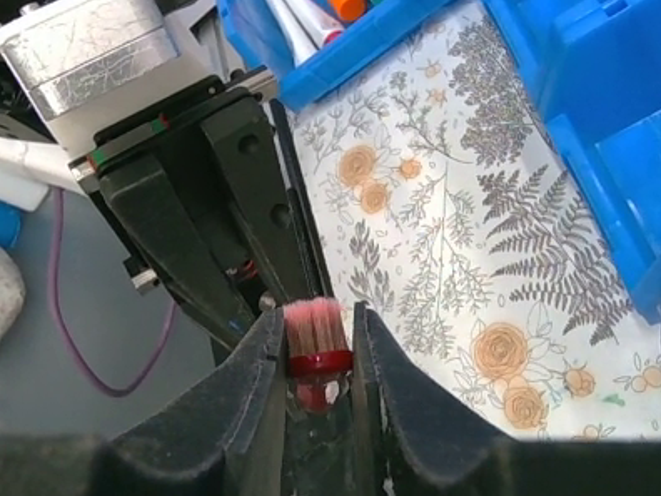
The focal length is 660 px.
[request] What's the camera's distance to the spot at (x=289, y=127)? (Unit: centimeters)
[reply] Its depth is about 65.0cm.
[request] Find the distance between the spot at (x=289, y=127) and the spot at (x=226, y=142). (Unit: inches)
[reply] Around 17.0in, point to point.
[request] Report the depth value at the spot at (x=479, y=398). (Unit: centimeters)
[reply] Approximately 45.1cm.
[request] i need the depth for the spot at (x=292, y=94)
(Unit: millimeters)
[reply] Its depth is about 603mm.
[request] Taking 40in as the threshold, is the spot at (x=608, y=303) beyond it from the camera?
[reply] No
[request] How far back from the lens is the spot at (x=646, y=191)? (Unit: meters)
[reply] Around 0.429m.
